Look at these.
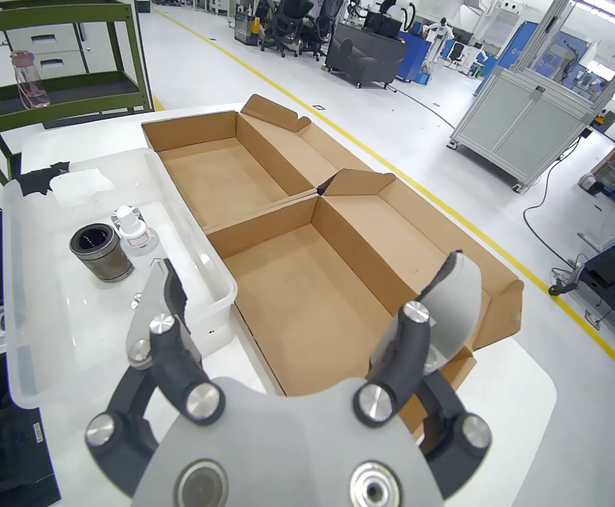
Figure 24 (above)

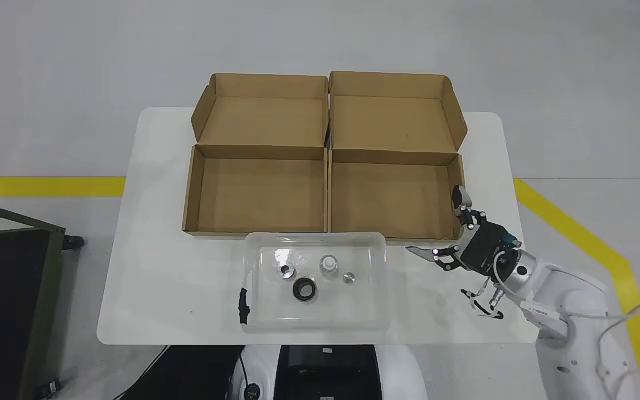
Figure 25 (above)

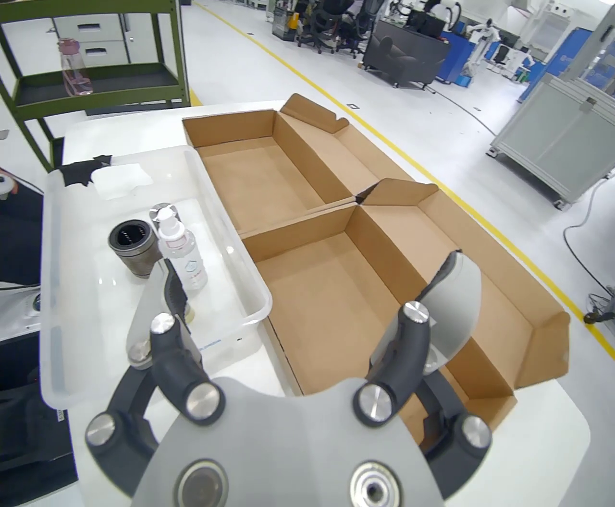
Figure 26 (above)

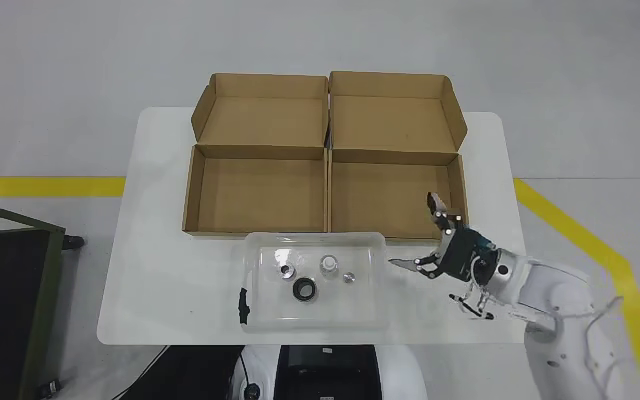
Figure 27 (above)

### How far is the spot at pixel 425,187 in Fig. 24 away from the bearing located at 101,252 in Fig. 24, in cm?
199.3 centimetres or so.

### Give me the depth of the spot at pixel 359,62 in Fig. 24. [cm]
I'd estimate 271.4 centimetres.

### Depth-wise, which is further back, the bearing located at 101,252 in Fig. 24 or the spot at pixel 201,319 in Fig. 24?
The bearing located at 101,252 in Fig. 24.

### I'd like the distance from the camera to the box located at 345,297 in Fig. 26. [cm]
35.0 centimetres or so.

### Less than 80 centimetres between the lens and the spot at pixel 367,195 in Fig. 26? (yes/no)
Yes.

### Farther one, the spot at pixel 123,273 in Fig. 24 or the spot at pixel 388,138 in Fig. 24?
That would be the spot at pixel 388,138 in Fig. 24.

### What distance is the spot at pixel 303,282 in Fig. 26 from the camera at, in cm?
It's about 35.3 centimetres away.

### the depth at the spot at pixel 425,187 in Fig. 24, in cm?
Somewhere near 177.2 centimetres.

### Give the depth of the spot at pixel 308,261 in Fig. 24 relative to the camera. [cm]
39.2 centimetres, roughly.

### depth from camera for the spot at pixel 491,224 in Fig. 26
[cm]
153.4 centimetres or so.

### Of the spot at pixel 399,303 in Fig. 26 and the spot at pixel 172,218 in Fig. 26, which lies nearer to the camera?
I'd say the spot at pixel 172,218 in Fig. 26.

